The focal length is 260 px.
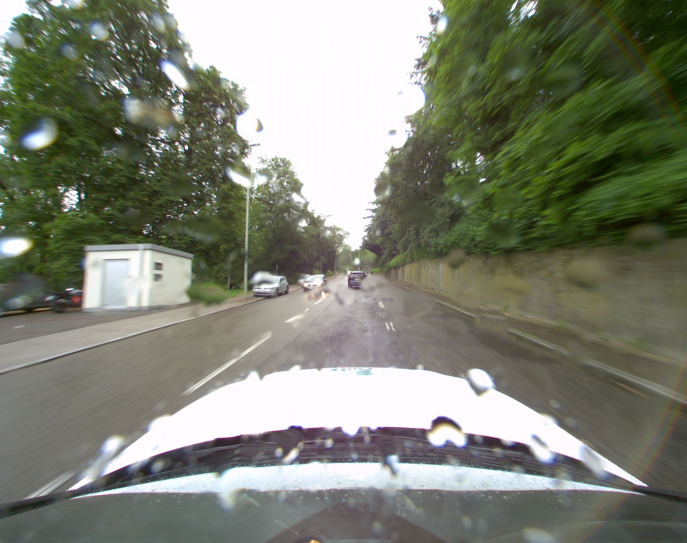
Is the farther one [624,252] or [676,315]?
[624,252]

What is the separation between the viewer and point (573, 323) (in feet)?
19.4

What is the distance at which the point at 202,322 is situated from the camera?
8.58m

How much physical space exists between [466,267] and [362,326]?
24.9ft

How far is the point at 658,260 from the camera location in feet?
13.7

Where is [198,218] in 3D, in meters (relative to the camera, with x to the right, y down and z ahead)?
(-10.80, -3.66, 18.50)

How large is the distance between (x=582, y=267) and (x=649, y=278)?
1.35 m

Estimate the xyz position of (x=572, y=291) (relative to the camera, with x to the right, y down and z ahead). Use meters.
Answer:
(5.18, 0.50, 5.96)

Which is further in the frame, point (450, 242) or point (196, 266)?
point (196, 266)

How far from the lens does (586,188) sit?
5188mm

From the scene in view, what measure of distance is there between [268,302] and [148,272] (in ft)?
18.5

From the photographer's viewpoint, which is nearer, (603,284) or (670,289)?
(670,289)

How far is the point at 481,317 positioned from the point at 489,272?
9.15 ft

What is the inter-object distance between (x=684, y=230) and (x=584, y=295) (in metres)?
2.11

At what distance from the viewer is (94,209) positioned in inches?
663

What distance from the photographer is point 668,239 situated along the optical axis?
4064 millimetres

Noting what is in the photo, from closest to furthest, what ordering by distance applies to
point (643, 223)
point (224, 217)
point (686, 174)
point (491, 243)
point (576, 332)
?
point (686, 174) < point (643, 223) < point (576, 332) < point (491, 243) < point (224, 217)

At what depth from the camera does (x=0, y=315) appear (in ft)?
37.6

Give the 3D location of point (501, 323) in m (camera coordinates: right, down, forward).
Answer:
(4.14, 1.43, 6.93)

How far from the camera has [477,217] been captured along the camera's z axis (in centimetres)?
989

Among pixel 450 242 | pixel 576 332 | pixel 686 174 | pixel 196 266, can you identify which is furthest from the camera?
pixel 196 266

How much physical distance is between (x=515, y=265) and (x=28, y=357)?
12.4 metres

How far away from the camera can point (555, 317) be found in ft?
21.2
